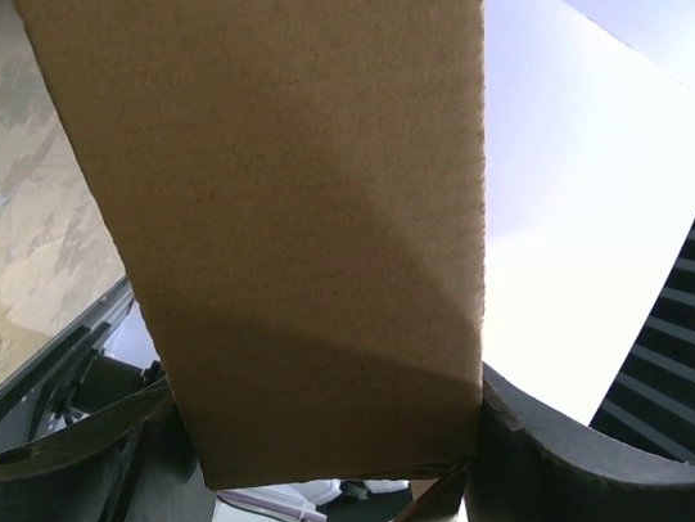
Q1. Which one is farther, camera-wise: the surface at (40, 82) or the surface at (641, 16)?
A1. surface at (641, 16)

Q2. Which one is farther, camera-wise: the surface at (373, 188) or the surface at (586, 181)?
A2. surface at (586, 181)

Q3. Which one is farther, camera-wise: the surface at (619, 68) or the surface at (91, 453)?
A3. surface at (619, 68)

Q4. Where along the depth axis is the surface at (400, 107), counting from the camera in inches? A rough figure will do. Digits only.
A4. 3

